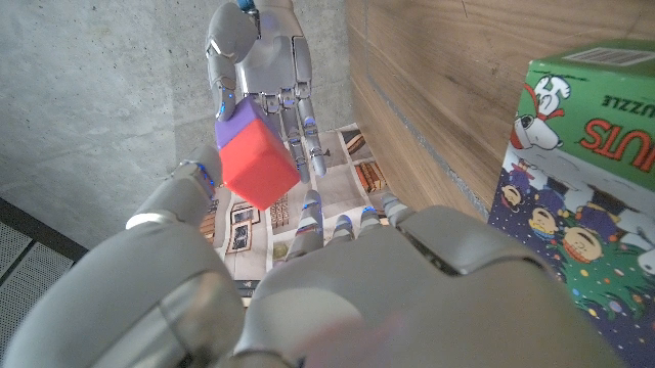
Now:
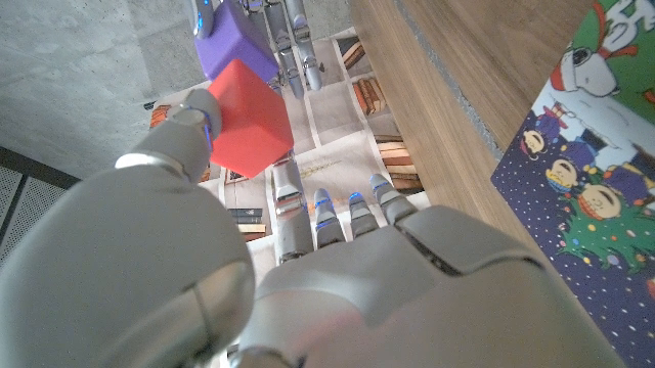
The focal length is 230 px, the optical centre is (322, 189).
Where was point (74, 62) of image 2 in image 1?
[116, 142]
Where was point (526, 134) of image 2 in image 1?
[504, 189]
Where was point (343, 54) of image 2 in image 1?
[346, 143]
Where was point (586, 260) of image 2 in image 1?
[592, 312]
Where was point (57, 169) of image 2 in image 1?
[66, 235]
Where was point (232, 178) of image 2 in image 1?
[235, 248]
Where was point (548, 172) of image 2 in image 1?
[530, 222]
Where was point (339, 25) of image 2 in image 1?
[343, 121]
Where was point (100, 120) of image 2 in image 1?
[122, 191]
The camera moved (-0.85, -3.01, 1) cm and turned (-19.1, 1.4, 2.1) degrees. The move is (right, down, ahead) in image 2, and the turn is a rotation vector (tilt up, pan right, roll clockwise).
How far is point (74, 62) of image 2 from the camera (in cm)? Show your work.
Match in image 1: (116, 142)
Lens distortion: small, but non-square pixels can throw off triangulation
Estimated depth ≈ 78.0 cm
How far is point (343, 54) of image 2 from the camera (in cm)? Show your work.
Match in image 1: (346, 143)
Lens distortion: small, but non-square pixels can throw off triangulation
Estimated depth ≈ 82.3 cm
